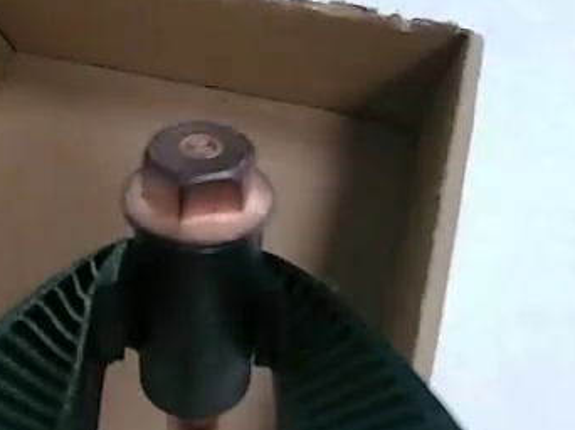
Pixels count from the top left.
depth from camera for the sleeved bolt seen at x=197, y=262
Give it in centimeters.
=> Maybe 11 centimeters.
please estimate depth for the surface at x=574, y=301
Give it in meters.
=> Approximately 0.21 meters.
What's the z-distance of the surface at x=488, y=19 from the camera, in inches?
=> Roughly 10 inches from the viewpoint.
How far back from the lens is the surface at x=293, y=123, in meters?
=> Maybe 0.23 meters.
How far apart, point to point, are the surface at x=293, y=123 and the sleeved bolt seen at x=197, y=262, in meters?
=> It's about 0.12 meters.
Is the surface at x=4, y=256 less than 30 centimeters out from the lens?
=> yes
